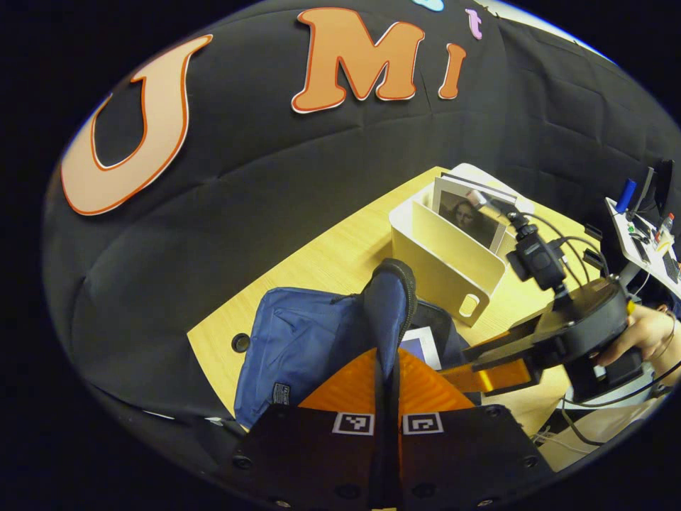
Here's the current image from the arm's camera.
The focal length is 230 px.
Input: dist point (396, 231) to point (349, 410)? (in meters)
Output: roughly 0.358m
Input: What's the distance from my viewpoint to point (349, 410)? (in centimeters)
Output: Somewhere near 7.2cm.
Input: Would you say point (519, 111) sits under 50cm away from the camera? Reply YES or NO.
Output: NO
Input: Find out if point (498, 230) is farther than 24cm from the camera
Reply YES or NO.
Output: YES
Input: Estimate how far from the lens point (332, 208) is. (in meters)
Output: Point (332, 208) sits about 0.625m away.
